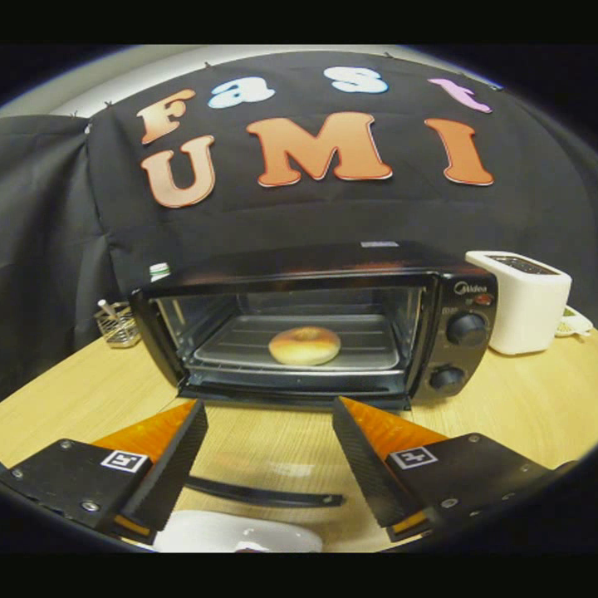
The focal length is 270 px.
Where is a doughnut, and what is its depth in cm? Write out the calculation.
Pixel: (305, 345)
Edge pixels: (268, 345), (340, 345)
Apparent span = 340 − 268 = 72 px
True span ≈ 8.7 cm
Distance = focal length × true span / apparent span = 270 × 8.7 / 72 = 32.6 cm
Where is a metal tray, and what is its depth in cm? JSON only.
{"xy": [238, 345], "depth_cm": 37.3}
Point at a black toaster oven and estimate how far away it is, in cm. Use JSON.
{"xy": [412, 321], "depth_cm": 24.5}
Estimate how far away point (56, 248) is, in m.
0.779
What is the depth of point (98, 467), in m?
0.067
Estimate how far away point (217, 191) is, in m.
0.785
